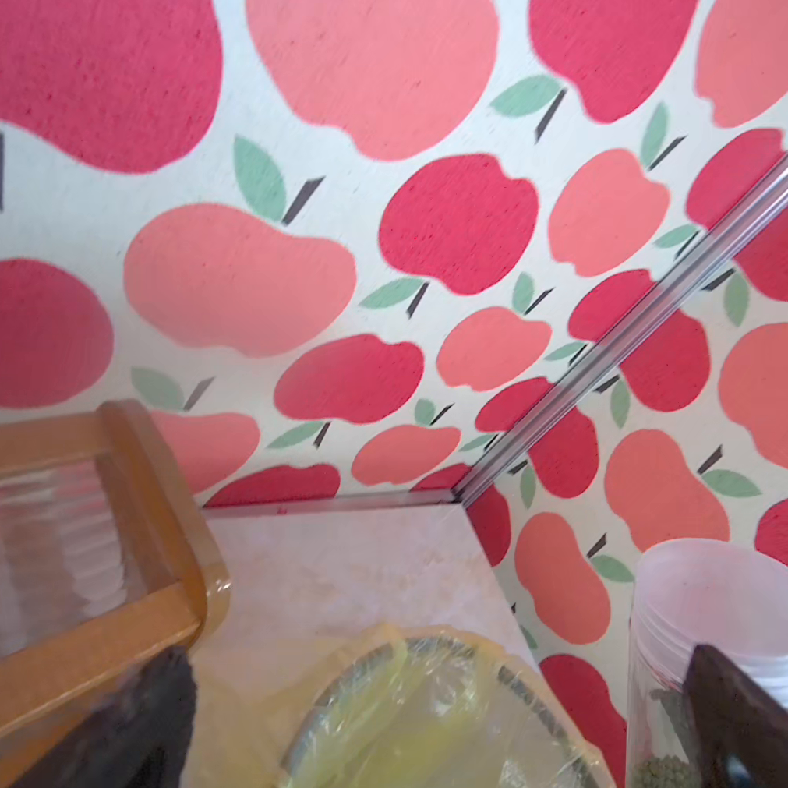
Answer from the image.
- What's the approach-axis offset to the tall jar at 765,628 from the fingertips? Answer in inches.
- That'd be 2.2 inches.
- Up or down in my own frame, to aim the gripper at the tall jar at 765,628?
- Move down.
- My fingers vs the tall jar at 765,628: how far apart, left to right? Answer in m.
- It comes to 0.107 metres to the right.
